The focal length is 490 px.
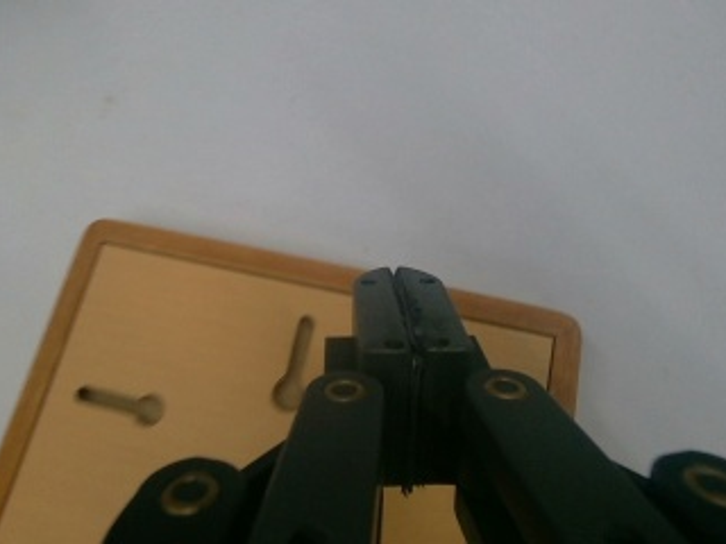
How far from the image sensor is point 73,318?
0.161m

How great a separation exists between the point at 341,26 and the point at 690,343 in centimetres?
18.3

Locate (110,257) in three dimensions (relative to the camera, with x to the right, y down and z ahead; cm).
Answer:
(-8.6, -0.5, 16.5)

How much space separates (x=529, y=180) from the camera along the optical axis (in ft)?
0.622

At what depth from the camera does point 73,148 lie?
0.200m

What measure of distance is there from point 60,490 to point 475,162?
0.592 feet

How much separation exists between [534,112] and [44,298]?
0.204 meters

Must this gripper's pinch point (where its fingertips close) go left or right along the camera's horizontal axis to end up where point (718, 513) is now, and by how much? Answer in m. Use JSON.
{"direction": "right", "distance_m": 0.030}

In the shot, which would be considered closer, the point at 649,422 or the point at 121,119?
the point at 649,422

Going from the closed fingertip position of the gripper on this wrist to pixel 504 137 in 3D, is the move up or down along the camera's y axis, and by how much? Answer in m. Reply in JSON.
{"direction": "up", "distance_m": 0.059}

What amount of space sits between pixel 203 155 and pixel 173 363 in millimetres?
88

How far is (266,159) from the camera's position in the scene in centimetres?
19.6

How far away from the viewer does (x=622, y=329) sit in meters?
0.174

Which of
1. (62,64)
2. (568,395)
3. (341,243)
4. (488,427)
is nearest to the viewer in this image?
(488,427)

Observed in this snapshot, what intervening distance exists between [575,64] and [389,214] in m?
0.099

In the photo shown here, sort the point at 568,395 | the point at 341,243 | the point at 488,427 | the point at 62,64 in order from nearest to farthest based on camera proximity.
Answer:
the point at 488,427, the point at 568,395, the point at 341,243, the point at 62,64

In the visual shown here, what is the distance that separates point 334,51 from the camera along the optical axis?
20.7 cm

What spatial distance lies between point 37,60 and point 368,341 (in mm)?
224

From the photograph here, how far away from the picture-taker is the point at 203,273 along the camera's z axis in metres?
0.162

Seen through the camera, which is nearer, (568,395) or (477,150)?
(568,395)

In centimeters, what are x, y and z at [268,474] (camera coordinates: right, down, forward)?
(-1.2, 2.6, 6.3)

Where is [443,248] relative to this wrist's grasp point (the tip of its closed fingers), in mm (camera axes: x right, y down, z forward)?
(24, -15, 72)

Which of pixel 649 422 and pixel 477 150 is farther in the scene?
pixel 477 150

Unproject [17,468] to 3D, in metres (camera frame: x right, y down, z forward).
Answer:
(-0.108, 0.061, 0.150)

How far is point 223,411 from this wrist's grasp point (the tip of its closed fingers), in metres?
0.072

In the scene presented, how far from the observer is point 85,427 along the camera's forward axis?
152 mm

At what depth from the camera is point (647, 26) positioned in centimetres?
20.4
